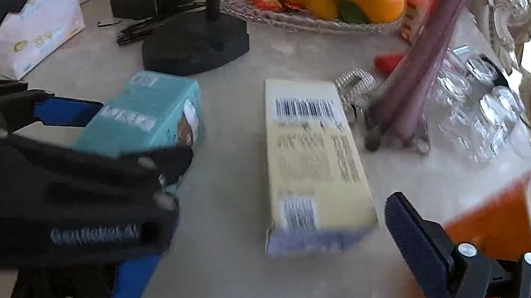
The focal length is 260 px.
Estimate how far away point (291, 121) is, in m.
0.132
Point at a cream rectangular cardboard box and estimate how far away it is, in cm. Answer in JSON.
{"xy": [314, 166], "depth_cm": 11.4}
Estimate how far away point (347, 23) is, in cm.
28.1
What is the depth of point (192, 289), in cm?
10.7
